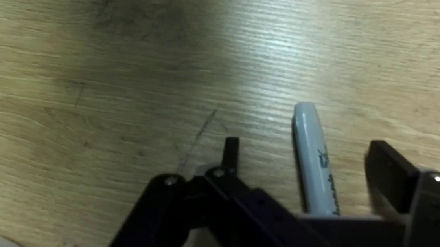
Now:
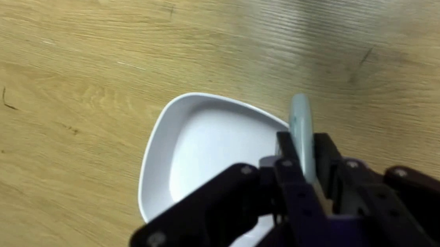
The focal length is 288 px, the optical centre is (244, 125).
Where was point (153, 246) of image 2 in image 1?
on the gripper
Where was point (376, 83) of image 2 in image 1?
hidden
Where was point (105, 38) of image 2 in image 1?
out of view
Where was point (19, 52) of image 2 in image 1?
out of view
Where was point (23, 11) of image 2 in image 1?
out of view
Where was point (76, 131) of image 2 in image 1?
out of view
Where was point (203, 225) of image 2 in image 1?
on the gripper
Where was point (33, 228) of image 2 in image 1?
out of view
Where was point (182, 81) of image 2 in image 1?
out of view
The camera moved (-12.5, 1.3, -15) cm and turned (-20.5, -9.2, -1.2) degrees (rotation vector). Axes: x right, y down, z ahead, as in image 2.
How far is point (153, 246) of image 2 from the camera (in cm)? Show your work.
Same point in image 1: it moves with the camera, so can't triangulate
Depth ≈ 8.1 cm
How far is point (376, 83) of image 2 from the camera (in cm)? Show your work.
Same point in image 1: hidden, so can't triangulate
Depth ≈ 31.7 cm
